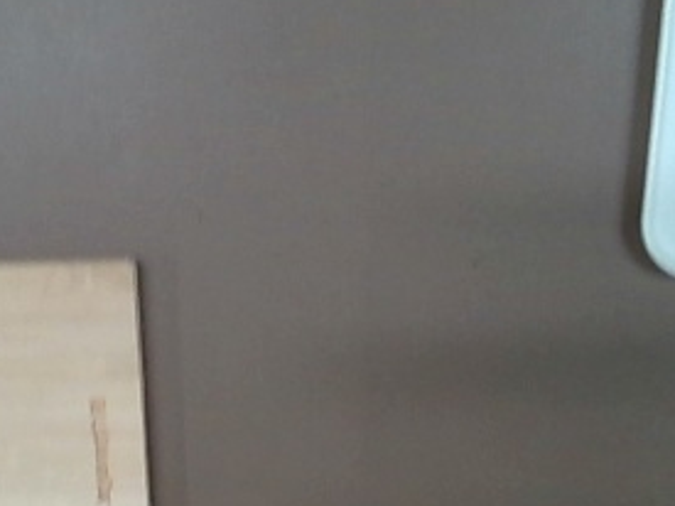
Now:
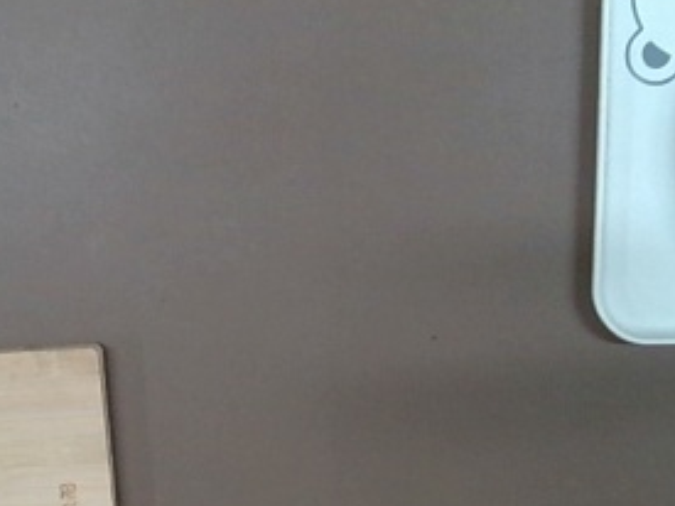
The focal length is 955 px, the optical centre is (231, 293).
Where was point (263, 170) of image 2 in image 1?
[308, 85]
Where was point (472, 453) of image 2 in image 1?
[508, 382]
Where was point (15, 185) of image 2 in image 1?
[52, 92]
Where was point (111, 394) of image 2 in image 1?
[144, 310]
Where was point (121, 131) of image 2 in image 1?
[163, 39]
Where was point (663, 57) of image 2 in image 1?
out of view
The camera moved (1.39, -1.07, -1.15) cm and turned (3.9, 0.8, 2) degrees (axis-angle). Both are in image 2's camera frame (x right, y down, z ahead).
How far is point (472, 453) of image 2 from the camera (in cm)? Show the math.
Same point in image 1: (508, 382)
Lens distortion: small
Without the rotation = (508, 382) rotated by (-3.9, -0.8, -2) degrees = (500, 438)
Shift in x = 500 - 472 = 28 px
Pixels from centre = 500 - 231 = 269 px
Depth = (focal length * move right - pixels from centre * move ahead) / shift = (955 * 1.39 - 269 * (-1.15)) / 28 = (1327.45 - (-309.35)) / 28 = 1636.8 / 28 = 58.5 cm
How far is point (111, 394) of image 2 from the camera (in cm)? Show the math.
Same point in image 1: (144, 310)
Lens distortion: small
Without the rotation = (144, 310) rotated by (-3.9, -0.8, -2) degrees = (132, 379)
Shift in x = 132 - 111 = 21 px
Pixels from centre = 132 - 231 = -99 px
Depth = (focal length * move right - pixels from centre * move ahead) / shift = (955 * 1.39 - (-99) * (-1.15)) / 21 = (1327.45 - 113.85) / 21 = 1213.6 / 21 = 57.8 cm
